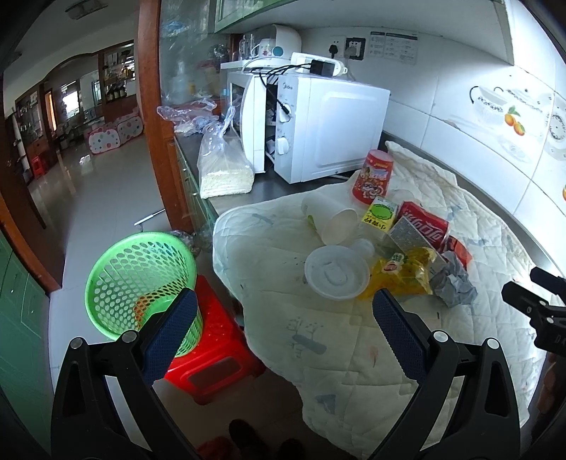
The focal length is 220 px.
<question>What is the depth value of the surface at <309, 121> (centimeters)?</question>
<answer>39.7 centimeters</answer>
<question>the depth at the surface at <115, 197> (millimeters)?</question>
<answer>1684 millimeters</answer>
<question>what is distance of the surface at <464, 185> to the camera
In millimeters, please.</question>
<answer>393 millimeters</answer>
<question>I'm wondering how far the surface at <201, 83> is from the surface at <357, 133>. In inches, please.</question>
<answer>37.4 inches</answer>
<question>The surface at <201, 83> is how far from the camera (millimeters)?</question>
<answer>929 millimeters</answer>
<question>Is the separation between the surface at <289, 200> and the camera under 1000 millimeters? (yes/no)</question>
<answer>Yes</answer>
